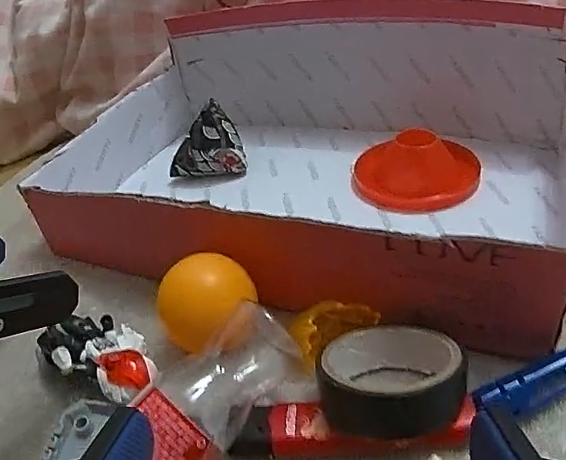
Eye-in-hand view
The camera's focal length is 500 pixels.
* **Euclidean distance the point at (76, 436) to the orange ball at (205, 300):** 2.9 in.
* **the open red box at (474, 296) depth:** 6.2 in.
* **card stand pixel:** Not in the image.
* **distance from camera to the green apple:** Green apple not found.
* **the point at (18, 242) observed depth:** 11.7 in.
